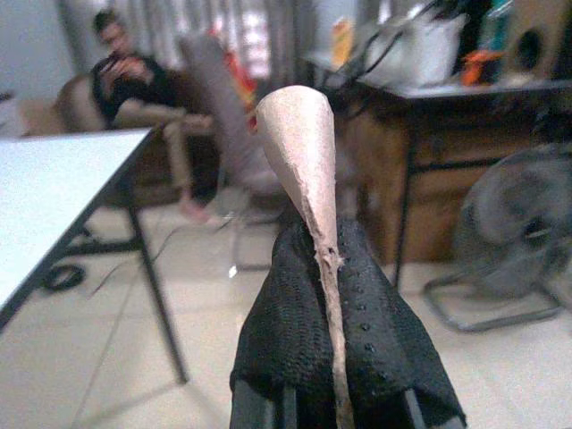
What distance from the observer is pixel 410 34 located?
0.969 m

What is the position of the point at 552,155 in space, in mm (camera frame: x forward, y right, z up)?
(1010, 736, 162)

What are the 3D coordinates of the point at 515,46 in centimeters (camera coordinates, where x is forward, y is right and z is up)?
(106.5, 66.5, 49.3)

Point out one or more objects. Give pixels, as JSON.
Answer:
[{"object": "person", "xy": [133, 84]}]

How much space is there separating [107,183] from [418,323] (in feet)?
2.019

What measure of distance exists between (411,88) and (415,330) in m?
1.055

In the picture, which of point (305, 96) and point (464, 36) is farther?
point (464, 36)

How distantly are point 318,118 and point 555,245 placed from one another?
1.228m

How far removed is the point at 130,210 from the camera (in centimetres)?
76.6

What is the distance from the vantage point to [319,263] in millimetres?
70

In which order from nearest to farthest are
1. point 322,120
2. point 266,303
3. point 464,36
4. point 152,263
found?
point 266,303
point 322,120
point 152,263
point 464,36

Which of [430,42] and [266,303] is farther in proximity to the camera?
[430,42]

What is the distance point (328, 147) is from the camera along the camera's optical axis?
0.097m

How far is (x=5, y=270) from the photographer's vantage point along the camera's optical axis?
379 mm

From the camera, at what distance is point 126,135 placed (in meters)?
0.791

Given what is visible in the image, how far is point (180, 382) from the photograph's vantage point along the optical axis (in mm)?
987

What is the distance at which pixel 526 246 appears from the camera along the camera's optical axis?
1.008 meters

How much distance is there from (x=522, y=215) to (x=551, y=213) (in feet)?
0.354
